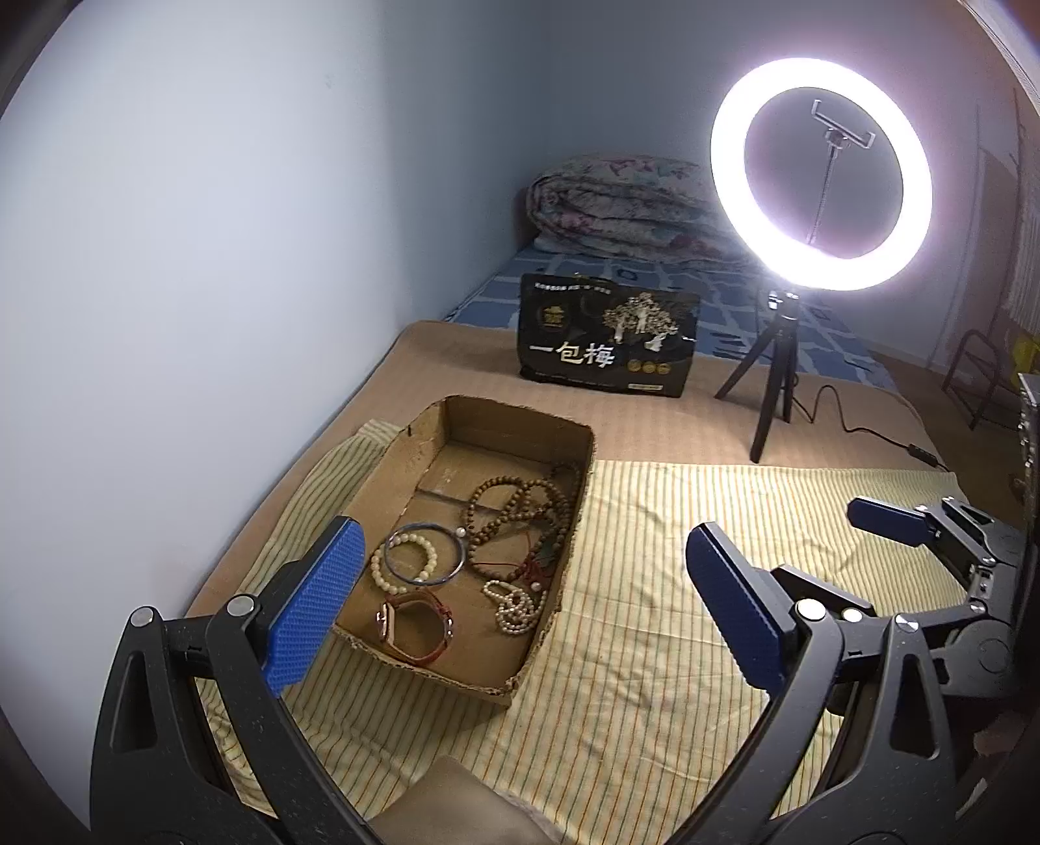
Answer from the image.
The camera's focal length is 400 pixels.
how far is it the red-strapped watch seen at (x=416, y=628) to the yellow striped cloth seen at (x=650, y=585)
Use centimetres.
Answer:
Approximately 19.5 cm.
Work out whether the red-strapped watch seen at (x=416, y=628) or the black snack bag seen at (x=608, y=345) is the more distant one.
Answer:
The black snack bag lies farther out.
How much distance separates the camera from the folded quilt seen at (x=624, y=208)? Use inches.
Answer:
The camera is 40.4 in from the folded quilt seen at (x=624, y=208).
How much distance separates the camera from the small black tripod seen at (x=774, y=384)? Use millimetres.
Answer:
406 mm or so.
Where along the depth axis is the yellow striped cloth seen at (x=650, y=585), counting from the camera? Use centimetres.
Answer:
Maybe 30.4 cm.
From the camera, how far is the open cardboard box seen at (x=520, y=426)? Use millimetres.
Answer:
Depth: 403 mm.
